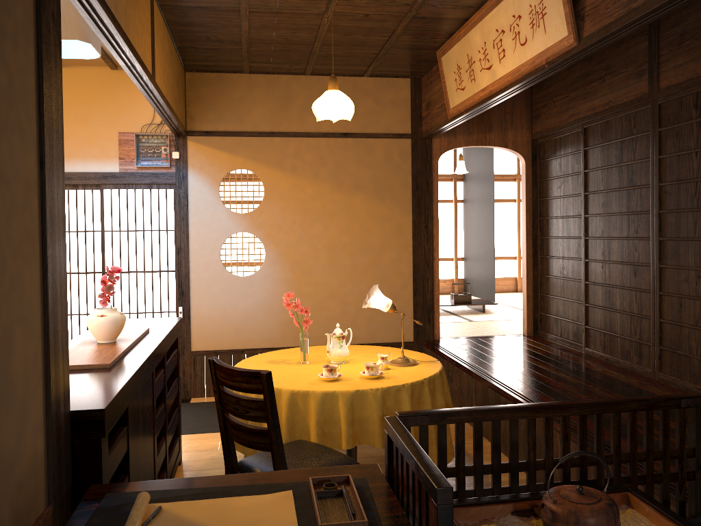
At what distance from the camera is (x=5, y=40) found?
4.91 ft

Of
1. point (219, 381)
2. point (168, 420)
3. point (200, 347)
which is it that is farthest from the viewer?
point (200, 347)

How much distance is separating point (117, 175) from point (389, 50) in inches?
106

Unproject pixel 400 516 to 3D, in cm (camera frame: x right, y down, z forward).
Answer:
(13, 71, 160)

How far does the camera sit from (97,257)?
7383mm

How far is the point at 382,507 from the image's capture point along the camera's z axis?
1.64 m

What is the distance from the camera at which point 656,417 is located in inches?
137

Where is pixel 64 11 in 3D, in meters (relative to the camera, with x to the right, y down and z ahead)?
(-1.72, -1.40, 3.65)

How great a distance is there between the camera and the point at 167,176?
5599mm

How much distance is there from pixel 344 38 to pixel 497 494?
12.2 feet

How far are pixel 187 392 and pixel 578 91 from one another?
14.6 feet

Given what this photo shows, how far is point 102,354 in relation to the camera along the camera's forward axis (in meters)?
2.74

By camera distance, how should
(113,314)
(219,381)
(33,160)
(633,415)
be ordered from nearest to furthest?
(33,160), (633,415), (219,381), (113,314)

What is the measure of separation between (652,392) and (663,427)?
7.00 feet

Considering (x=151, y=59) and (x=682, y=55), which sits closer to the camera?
(x=151, y=59)

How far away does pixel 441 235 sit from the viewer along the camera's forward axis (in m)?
14.8

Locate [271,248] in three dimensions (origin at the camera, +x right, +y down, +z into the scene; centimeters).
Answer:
(-75, 3, 577)

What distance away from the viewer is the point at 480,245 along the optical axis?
9749 millimetres

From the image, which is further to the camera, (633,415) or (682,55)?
(682,55)

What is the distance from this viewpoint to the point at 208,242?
5678 mm

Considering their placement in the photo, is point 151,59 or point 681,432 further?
point 151,59

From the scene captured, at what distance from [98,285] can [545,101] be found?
5510 millimetres

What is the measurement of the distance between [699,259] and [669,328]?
22.3 inches
